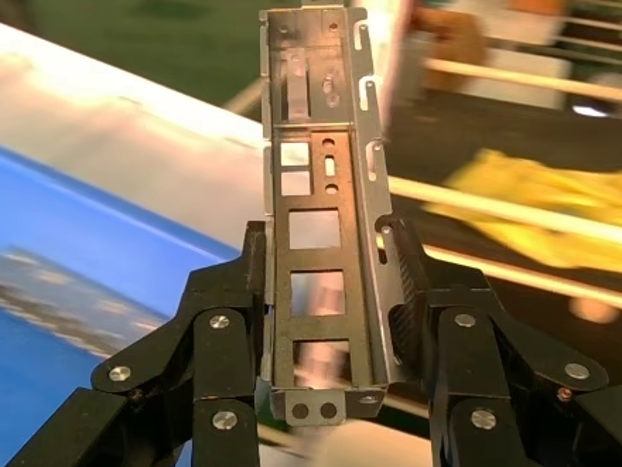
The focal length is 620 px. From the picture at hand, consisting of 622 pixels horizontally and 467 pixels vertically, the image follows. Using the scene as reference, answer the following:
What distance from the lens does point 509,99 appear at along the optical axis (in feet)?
5.227

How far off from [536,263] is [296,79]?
0.898 metres

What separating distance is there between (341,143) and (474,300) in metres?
0.068

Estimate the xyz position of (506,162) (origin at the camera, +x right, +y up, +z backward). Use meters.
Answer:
(0.382, 0.139, -1.214)

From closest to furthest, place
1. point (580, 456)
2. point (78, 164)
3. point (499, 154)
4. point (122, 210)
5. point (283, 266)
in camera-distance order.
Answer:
point (580, 456)
point (283, 266)
point (122, 210)
point (78, 164)
point (499, 154)

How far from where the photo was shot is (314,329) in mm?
149

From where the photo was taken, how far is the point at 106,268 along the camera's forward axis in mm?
341

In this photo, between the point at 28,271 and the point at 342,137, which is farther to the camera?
the point at 28,271

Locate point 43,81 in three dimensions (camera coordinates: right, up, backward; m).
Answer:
(-0.250, 0.142, -0.566)

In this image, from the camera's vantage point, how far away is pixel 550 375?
107mm

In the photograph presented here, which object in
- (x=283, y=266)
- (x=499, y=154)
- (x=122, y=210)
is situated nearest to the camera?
(x=283, y=266)

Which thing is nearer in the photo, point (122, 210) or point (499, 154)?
point (122, 210)

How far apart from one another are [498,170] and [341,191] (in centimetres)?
106.6

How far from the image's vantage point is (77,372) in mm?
309

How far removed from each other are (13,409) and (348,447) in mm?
431

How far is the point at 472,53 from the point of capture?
1.701 meters

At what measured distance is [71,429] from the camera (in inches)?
3.66

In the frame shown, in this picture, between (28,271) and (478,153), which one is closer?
(28,271)

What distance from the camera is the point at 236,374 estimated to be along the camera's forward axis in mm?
105

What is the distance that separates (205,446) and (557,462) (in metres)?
0.062

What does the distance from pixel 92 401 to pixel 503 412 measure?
0.217 ft

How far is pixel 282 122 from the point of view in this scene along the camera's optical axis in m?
0.181

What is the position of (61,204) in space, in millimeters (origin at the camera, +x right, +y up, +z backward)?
(-135, 16, -327)
